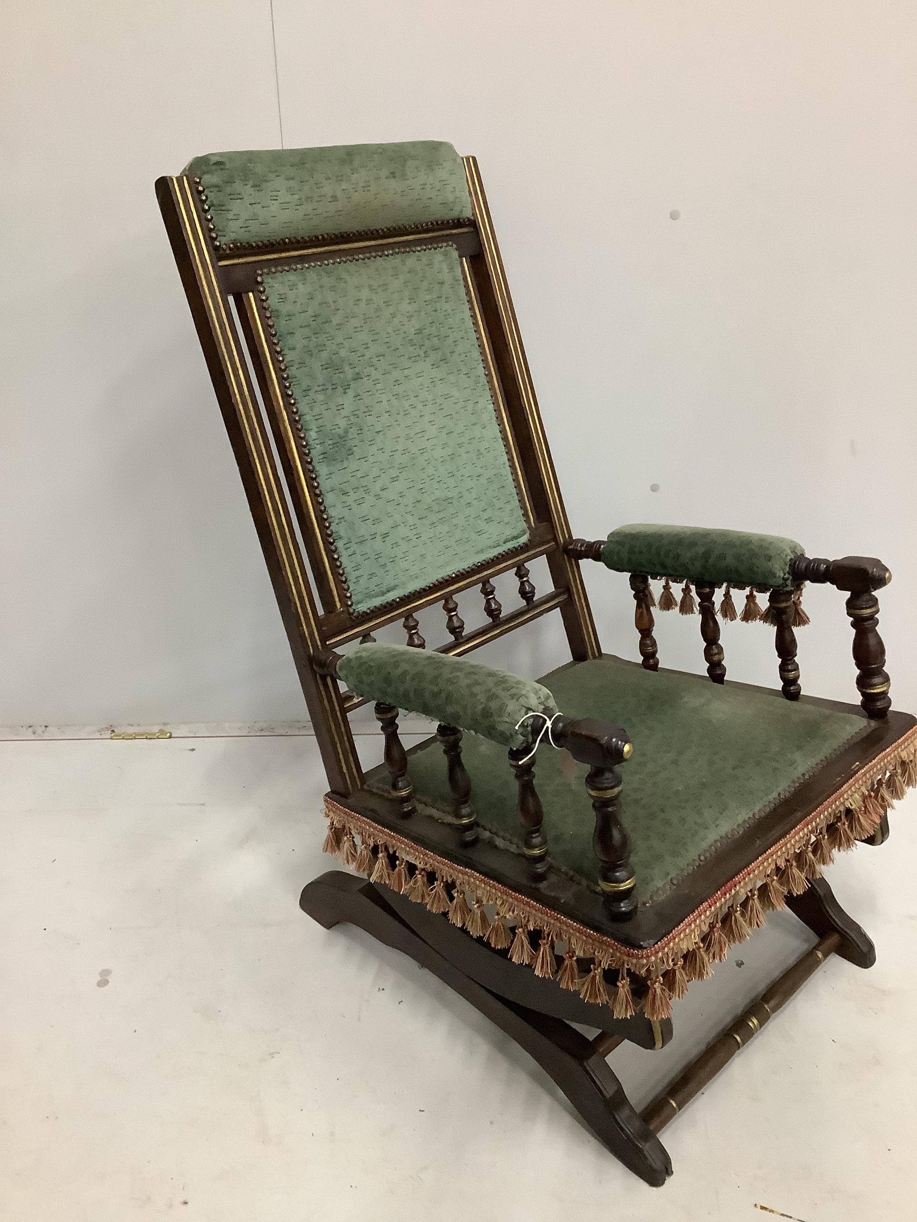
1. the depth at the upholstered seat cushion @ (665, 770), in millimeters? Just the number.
1195
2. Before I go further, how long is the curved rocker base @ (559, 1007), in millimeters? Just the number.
587
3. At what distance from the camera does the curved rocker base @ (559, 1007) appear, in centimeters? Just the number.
115.8
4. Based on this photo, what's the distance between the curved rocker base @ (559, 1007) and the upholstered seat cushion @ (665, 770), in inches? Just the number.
9.8
